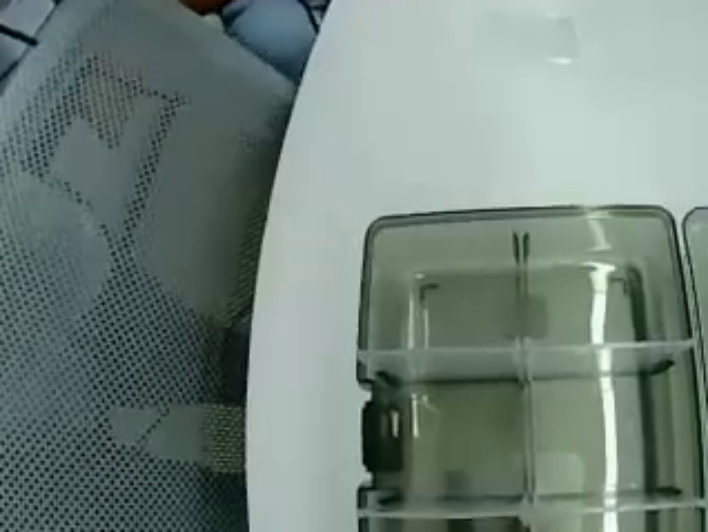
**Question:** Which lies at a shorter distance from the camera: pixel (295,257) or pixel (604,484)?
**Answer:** pixel (604,484)

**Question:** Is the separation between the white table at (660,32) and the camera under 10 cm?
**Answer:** no

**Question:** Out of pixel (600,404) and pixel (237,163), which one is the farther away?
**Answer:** pixel (237,163)

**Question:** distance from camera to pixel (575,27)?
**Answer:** 25.6 cm

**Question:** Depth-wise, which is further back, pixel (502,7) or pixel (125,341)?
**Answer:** pixel (502,7)

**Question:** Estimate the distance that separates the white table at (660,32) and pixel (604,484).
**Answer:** 28.1 cm

